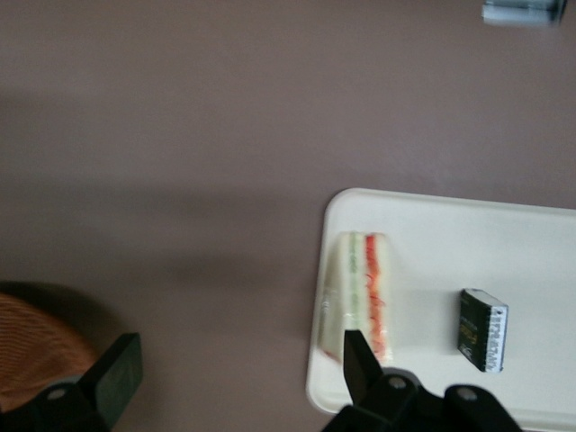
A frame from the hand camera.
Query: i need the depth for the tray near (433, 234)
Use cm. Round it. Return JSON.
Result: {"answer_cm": 39}
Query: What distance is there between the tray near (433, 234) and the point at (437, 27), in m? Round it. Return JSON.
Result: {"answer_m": 0.22}
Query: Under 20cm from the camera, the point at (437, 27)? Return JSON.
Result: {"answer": false}
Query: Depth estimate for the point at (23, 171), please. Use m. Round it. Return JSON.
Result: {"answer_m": 0.38}
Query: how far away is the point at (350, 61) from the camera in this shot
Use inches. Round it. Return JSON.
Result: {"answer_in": 15}
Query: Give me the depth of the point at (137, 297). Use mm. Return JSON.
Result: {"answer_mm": 400}
